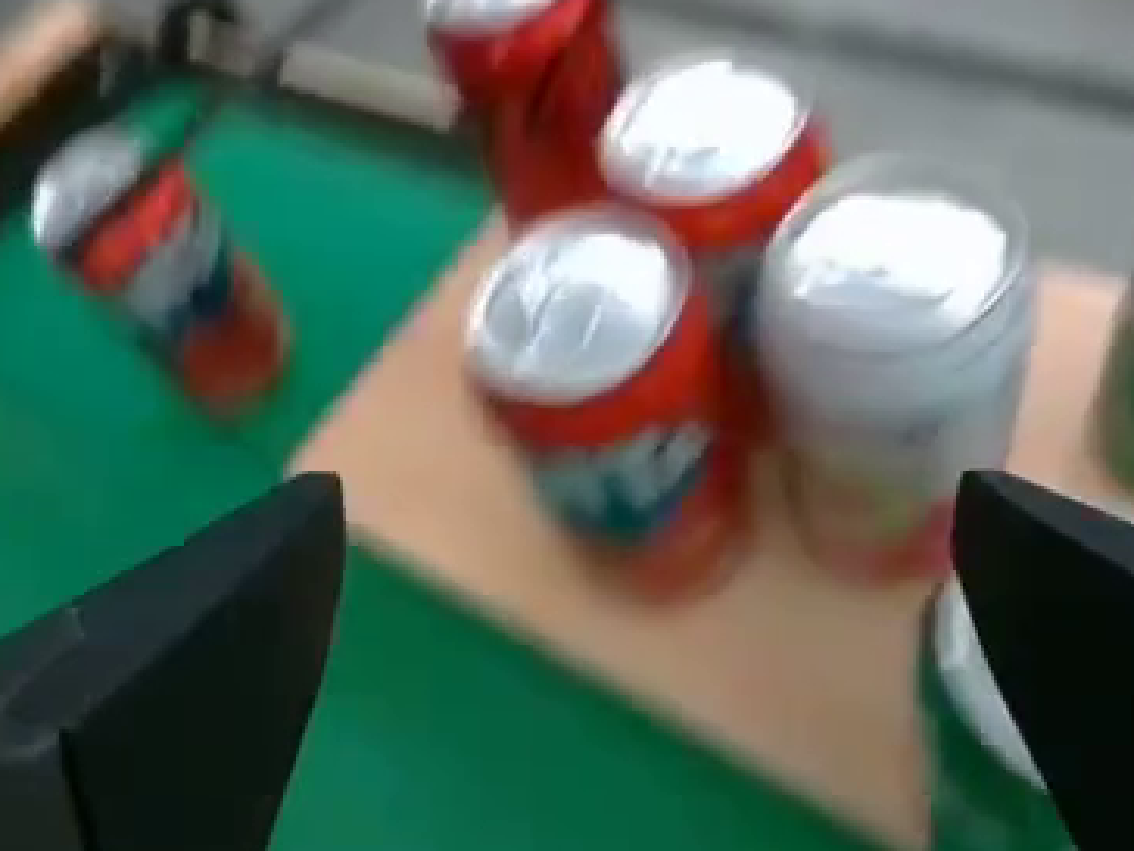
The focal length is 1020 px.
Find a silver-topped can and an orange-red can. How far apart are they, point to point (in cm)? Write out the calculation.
Silver-topped can: at (898, 266), depth ≈ 23.1 cm
Orange-red can: at (593, 344), depth ≈ 23.6 cm
Gap in the image plane ≈ 7.2 cm
Depth gap = 23.6 − 23.1 = 0.5 cm
Straight-line distance = √(gap in the image plane² + depth gap²) = √(7.2² + 0.5²) = 7.2 cm
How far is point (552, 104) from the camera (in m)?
0.349
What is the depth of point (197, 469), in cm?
46.2
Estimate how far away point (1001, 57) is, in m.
1.657
